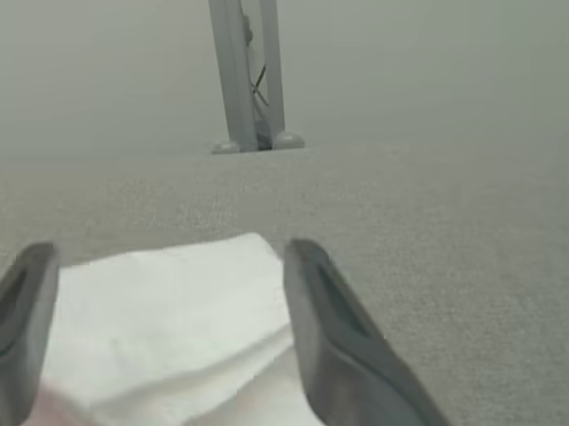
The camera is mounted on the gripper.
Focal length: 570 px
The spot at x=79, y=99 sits 676 mm from the camera.
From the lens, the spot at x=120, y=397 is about 134 mm away.
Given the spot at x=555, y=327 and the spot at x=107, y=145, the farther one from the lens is the spot at x=107, y=145.
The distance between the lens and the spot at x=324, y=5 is 638 mm.
